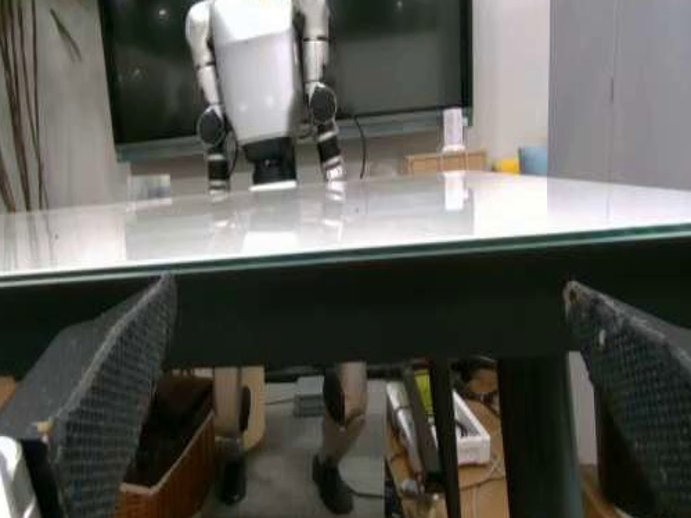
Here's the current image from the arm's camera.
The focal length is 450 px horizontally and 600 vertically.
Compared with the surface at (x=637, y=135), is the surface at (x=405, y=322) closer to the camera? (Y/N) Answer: Y
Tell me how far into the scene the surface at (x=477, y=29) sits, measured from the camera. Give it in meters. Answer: ~2.42 meters
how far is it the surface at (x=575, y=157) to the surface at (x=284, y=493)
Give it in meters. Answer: ~1.22 meters
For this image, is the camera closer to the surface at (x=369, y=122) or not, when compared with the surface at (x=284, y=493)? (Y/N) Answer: N
